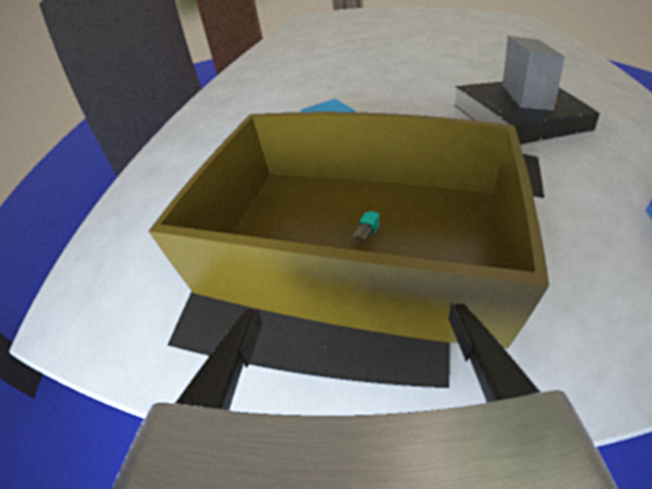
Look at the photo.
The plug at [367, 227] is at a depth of 29 cm.
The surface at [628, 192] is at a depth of 29 cm.
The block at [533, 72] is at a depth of 34 cm.
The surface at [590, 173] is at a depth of 32 cm.
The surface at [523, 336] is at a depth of 21 cm.
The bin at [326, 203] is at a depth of 33 cm.
